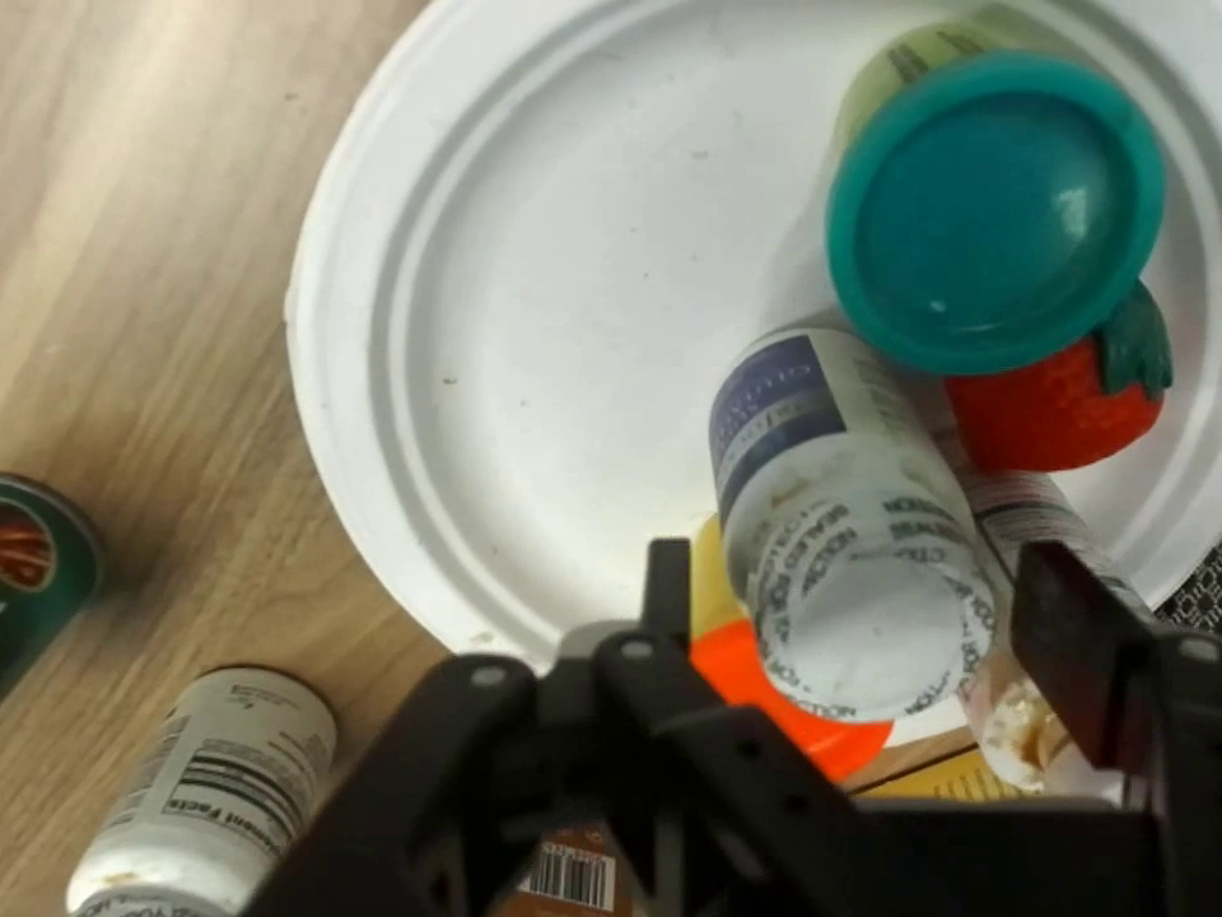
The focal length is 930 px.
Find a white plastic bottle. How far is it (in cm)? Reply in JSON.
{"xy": [829, 490], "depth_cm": 15.4}
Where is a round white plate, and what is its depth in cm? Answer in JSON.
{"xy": [583, 320], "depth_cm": 21.1}
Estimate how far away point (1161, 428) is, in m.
0.22
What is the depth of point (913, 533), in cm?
14.3
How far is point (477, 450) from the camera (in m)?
0.23
